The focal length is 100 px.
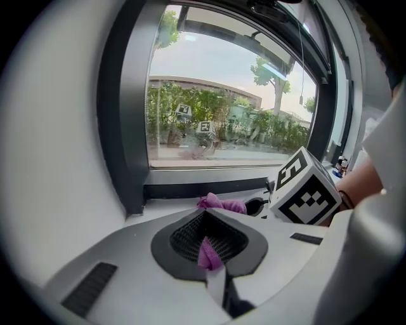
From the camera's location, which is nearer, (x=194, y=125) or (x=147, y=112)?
(x=147, y=112)

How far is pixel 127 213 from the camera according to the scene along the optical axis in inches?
6.85

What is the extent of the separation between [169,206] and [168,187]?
0.050 metres

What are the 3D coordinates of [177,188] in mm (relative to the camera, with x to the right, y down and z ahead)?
(-67, 68, 235)

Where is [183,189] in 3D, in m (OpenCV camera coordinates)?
(-0.051, 0.074, 0.243)

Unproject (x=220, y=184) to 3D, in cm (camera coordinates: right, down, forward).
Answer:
(4.8, 6.4, 26.5)

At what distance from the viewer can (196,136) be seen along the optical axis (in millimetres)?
296

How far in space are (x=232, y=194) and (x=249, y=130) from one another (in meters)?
0.233

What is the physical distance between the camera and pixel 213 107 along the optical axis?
0.268m

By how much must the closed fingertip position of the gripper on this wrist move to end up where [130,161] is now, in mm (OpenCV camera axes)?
(-138, -54, 38)

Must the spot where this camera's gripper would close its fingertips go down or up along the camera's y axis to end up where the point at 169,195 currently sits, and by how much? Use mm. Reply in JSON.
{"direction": "down", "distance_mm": 37}

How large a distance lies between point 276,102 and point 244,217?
17.52 inches

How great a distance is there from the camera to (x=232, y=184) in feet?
0.904

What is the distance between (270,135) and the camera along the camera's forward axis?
1.157 feet

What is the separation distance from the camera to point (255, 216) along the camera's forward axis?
13.2cm

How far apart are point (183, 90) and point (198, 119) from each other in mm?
97

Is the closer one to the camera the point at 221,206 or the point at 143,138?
the point at 221,206

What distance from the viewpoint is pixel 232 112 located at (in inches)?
11.29

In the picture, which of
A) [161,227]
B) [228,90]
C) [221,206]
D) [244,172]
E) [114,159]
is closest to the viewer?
[161,227]

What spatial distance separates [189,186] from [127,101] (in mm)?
223

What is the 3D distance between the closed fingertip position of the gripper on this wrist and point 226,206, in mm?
79

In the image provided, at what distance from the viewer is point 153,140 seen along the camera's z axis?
0.258 meters

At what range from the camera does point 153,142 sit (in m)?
0.258

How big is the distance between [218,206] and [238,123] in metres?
0.268

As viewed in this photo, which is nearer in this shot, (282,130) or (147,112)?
(147,112)

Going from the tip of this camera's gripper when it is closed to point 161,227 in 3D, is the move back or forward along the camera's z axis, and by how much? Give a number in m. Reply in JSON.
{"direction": "back", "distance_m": 0.047}

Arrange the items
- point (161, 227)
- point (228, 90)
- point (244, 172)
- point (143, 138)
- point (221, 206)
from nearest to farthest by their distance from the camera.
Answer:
1. point (161, 227)
2. point (221, 206)
3. point (143, 138)
4. point (228, 90)
5. point (244, 172)
